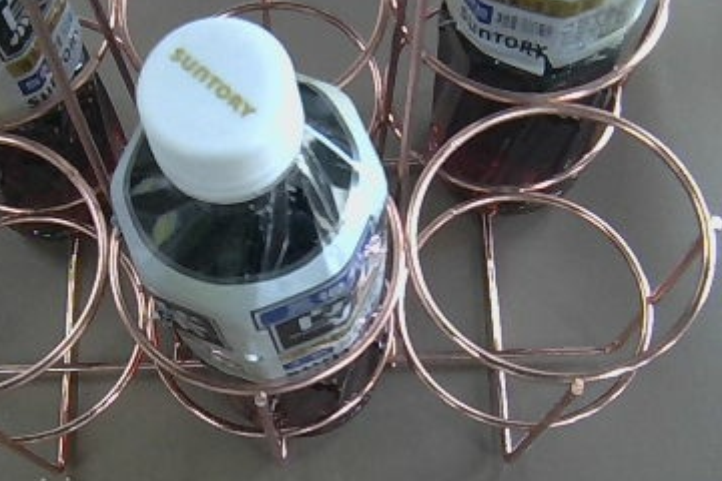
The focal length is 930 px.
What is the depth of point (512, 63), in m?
0.289
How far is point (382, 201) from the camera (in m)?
0.212
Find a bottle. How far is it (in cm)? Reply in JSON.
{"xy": [249, 179], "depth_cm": 17.7}
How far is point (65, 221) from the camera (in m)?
0.346
